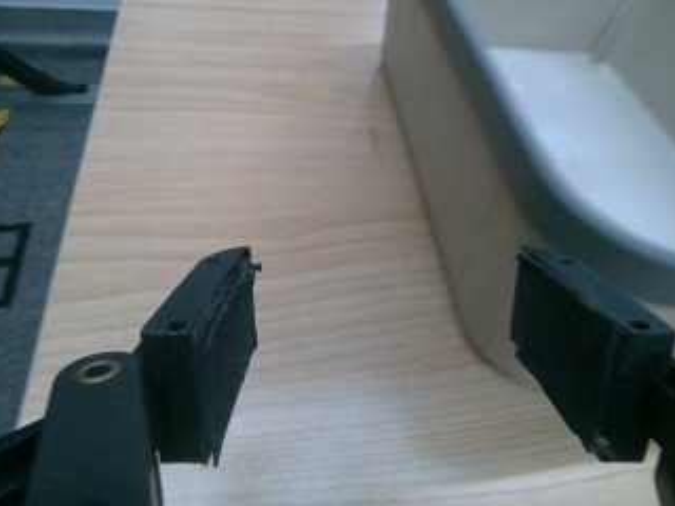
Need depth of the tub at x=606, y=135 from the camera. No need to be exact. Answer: 281 mm
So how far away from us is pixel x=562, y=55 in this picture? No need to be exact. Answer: 334 mm
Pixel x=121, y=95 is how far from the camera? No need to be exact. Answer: 250 mm
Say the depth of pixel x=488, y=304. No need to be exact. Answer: 166 mm
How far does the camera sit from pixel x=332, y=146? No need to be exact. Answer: 246 mm
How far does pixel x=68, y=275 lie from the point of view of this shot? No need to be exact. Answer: 180 mm
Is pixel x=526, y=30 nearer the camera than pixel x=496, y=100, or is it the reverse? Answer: Pixel x=496, y=100
